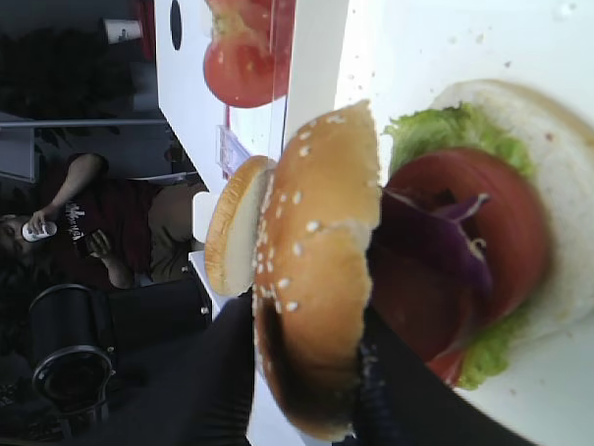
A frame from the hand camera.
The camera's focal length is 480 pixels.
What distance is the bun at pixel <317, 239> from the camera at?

3.6 inches.

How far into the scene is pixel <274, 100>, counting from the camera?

10.0 inches.

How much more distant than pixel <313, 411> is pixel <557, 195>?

0.9 inches.

